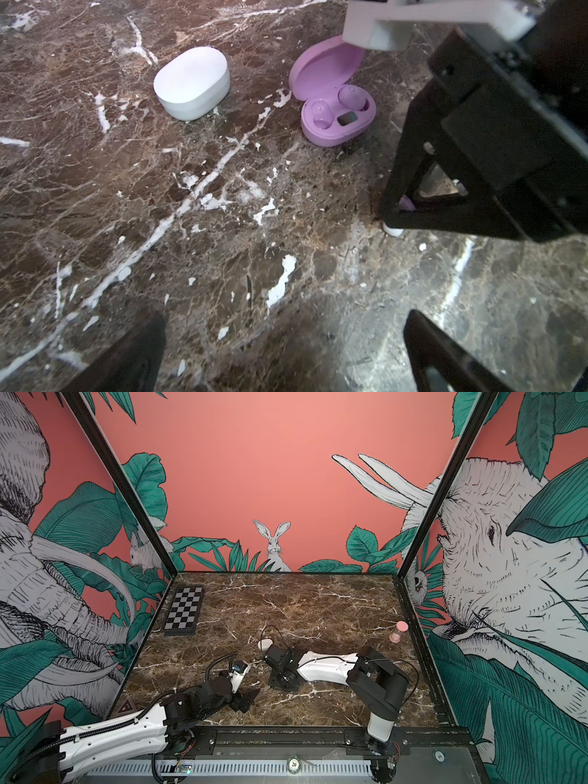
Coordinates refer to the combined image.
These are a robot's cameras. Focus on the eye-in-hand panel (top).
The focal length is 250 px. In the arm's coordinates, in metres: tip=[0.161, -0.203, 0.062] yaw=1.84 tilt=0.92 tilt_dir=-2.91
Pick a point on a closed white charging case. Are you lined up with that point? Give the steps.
Closed white charging case: pixel (192, 83)
Where the gripper would land, going straight down: (275, 321)
Gap right in the image ≈ -0.061 m
Gap up in the image ≈ 0.146 m
Image right, in the arm's axes = (cos(yaw), sin(yaw)) = (cos(1.84), sin(1.84)) = (-0.266, 0.964)
Image up, in the arm's axes = (-sin(yaw), cos(yaw)) = (-0.964, -0.266)
Move = gap right × image right + gap up × image up = -0.061 × (-0.266, 0.964) + 0.146 × (-0.964, -0.266) = (-0.125, -0.098) m
Goal = tip + move = (0.161, -0.203) + (-0.125, -0.098) = (0.036, -0.301) m
Distance to move = √((-0.125)² + (-0.098)²) = 0.159 m
Lined up (within 0.02 m)? 0.159 ≥ 0.02, so no
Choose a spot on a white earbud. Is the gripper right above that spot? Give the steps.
White earbud: pixel (393, 231)
Where the gripper would land, going straight down: (275, 321)
Gap right in the image ≈ 0.080 m
Gap up in the image ≈ 0.049 m
Image right, in the arm's axes = (cos(yaw), sin(yaw)) = (cos(1.84), sin(1.84)) = (-0.266, 0.964)
Image up, in the arm's axes = (-sin(yaw), cos(yaw)) = (-0.964, -0.266)
Move = gap right × image right + gap up × image up = 0.080 × (-0.266, 0.964) + 0.049 × (-0.964, -0.266) = (-0.069, 0.064) m
Goal = tip + move = (0.161, -0.203) + (-0.069, 0.064) = (0.092, -0.139) m
Distance to move = √((-0.069)² + 0.064²) = 0.094 m
Lined up (within 0.02 m)? 0.094 ≥ 0.02, so no
